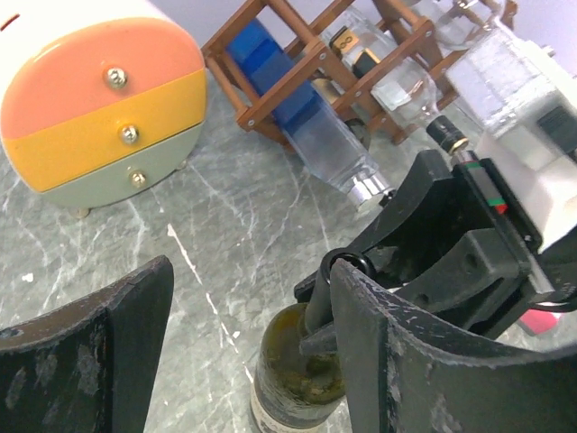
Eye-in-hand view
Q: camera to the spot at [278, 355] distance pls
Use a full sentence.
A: The spot at [278, 355] sits 26.3 cm from the camera.
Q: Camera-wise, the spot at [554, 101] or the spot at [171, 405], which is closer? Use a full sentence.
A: Of the spot at [554, 101] and the spot at [171, 405], the camera is closer to the spot at [554, 101].
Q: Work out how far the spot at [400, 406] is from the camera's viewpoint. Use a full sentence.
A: From where the picture was taken, the spot at [400, 406] is about 7.2 cm away.
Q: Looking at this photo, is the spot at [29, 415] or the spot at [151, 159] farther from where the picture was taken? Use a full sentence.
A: Of the spot at [29, 415] and the spot at [151, 159], the one farther from the camera is the spot at [151, 159].
